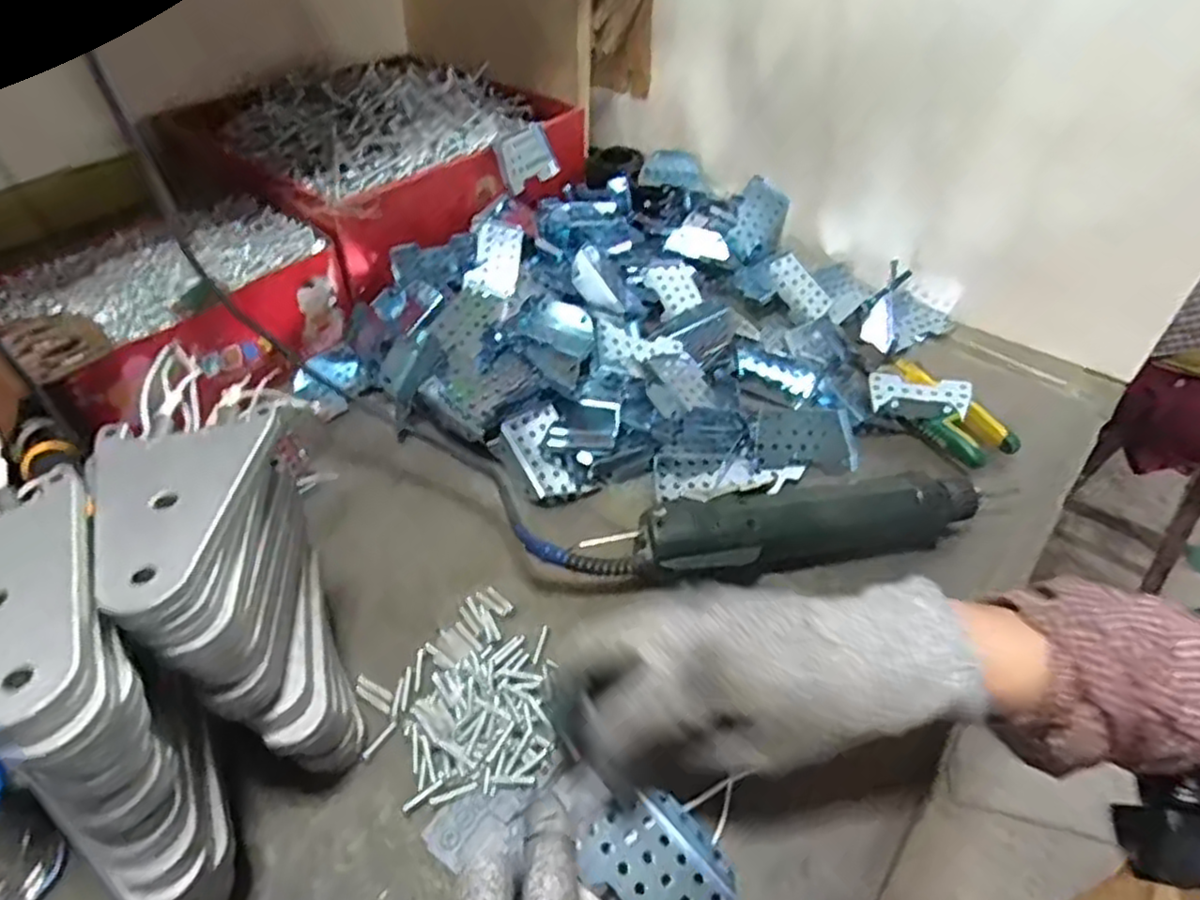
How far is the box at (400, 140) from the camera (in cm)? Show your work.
Edge pixels: (223, 144), (585, 130)
Real span across the line of sight ≈ 34.1 cm
Span in the image = sqrt((585 - 223)^2 + (144 - 130)^2) = 362 px
Focal length ≈ 720 px
Distance from the camera = focal length * real span / span in the image = 720 * 34.1 / 362 = 67.8 cm
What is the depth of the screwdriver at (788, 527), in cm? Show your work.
Edge pixels: (641, 550), (977, 509)
Real span across the line of sight ≈ 20.7 cm
Span in the image = sqrt((977 - 641)^2 + (550 - 509)^2) = 338 px
Distance from the camera = focal length * real span / span in the image = 720 * 20.7 / 338 = 44.1 cm
